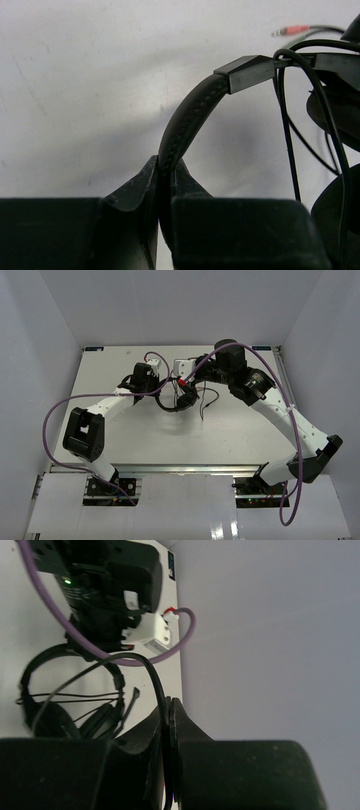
**am i right that the headphones at (x=53, y=719) is further from camera than the spot at pixel (x=195, y=629)
Yes or no?**
No

**Checking: how far is the spot at pixel (x=258, y=708) from my camera right now, in mm? A rough figure will do. Spell it out.**
Six hundred one millimetres

**Need depth of the spot at pixel (x=341, y=677) from the camera. Use mm. A rough figure will do. Spell it out.**
Four hundred eighty-six millimetres

**Camera distance of the spot at pixel (x=269, y=695), in mm? A rough figure will do. Spell it out.**
Five hundred eighty-five millimetres

**Give the depth of the spot at pixel (x=263, y=563) relative to the camera. Use mm. A rough figure will do. Spell it out.**
Six hundred thirteen millimetres

**How much further from the camera does the spot at pixel (x=6, y=719) appear to be than the spot at pixel (x=137, y=623), in mm? A rough figure will do. Spell it out.**
Sixty-eight millimetres

**How far from the spot at pixel (x=137, y=623) is the spot at pixel (x=258, y=708), in mm? A rough figure will do. Spell it out.**
Four hundred twenty-eight millimetres

**What distance separates the headphones at (x=53, y=719) from the spot at pixel (x=263, y=563), in mm? A rough figure will do. Spell it out.**
Six hundred thirty-nine millimetres

